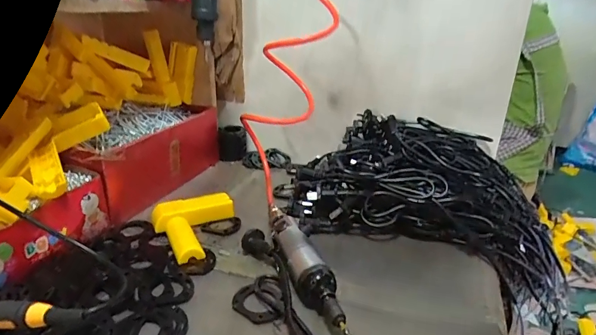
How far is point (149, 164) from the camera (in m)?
0.637
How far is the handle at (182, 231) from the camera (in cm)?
55.5
